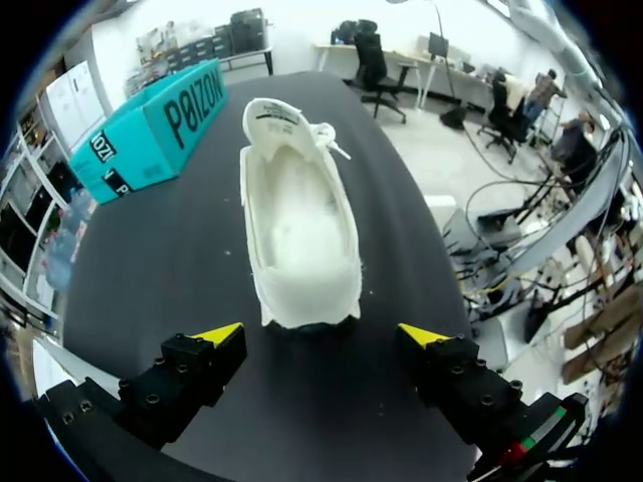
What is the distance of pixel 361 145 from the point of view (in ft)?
1.129

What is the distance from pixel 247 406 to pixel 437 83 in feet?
13.326

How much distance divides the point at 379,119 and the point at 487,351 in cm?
219.0

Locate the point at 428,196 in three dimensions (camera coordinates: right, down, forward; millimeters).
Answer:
(746, -353, 1333)

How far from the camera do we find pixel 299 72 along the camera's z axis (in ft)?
2.142

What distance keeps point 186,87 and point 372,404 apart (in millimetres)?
585

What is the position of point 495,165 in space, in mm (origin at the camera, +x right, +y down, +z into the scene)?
(1979, -928, 1684)

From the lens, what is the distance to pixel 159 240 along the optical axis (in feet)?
0.787

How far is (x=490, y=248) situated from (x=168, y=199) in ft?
3.636

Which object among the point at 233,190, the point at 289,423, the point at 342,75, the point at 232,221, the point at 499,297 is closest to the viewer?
the point at 289,423

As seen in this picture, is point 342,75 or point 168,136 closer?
point 168,136

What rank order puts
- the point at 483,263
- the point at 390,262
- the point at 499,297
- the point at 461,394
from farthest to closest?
the point at 483,263 > the point at 499,297 > the point at 390,262 > the point at 461,394

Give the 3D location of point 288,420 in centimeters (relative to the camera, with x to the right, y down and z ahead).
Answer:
(-3.1, 16.1, 14.7)

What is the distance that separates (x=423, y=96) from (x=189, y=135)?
3037 mm

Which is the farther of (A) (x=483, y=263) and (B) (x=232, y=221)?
(A) (x=483, y=263)

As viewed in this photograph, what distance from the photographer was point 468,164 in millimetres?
1617

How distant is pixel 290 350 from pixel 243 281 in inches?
3.48

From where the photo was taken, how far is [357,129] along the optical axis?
377 mm

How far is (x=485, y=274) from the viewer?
0.851 m

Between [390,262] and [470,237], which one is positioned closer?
[390,262]

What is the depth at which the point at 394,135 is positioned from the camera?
1.744 m

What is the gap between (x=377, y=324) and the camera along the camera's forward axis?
19.5 centimetres

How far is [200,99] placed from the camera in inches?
13.44
